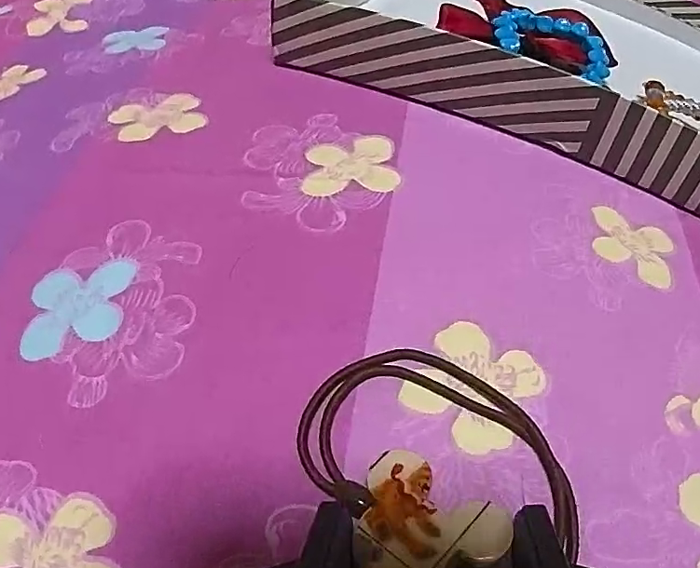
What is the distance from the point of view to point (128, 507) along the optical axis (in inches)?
4.87

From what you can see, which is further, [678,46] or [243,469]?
[678,46]

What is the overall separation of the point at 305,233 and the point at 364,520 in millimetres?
96

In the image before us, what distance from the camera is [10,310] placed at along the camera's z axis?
161mm

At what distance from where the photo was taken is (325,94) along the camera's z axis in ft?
0.794

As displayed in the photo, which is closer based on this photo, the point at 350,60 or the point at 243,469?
the point at 243,469

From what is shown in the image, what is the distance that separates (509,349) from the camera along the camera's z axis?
15.8 cm

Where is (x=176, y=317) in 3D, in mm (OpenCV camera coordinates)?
(-50, 8, 161)

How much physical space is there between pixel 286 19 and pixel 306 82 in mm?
31

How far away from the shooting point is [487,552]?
0.363 ft

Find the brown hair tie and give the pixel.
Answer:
(429,522)

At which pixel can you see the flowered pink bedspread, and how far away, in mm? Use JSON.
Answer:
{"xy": [83, 169], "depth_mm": 206}

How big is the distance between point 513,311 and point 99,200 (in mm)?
148

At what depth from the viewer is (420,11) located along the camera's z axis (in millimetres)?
309

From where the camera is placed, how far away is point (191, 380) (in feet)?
0.483

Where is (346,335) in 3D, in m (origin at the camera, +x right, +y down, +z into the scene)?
(-0.001, 0.014, 0.159)

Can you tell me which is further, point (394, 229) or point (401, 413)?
point (394, 229)

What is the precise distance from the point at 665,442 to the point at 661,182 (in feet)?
0.382

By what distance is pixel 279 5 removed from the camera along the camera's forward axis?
233mm
